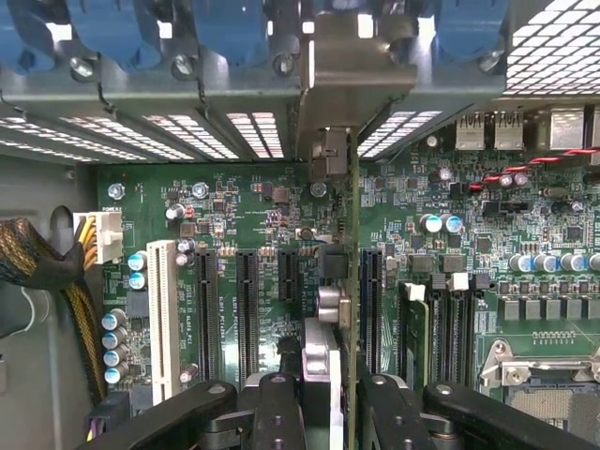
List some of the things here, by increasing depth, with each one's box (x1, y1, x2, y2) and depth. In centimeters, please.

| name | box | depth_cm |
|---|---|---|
| black cable bundle | [0, 218, 106, 405] | 11.9 |
| white power connector | [73, 212, 123, 264] | 16.8 |
| green motherboard | [98, 148, 600, 441] | 17.3 |

